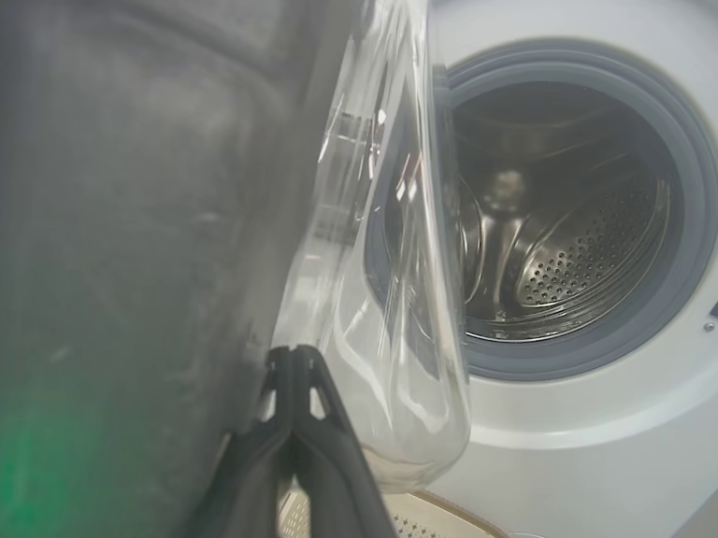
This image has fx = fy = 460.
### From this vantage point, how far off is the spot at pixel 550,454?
0.528 m.

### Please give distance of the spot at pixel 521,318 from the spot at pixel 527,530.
0.267 m.

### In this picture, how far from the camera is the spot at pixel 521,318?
0.581 m.

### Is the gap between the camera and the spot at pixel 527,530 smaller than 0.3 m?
No.

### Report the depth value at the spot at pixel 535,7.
0.431 m.

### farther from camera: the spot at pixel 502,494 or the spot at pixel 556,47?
The spot at pixel 502,494.

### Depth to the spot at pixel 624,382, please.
0.497 m.

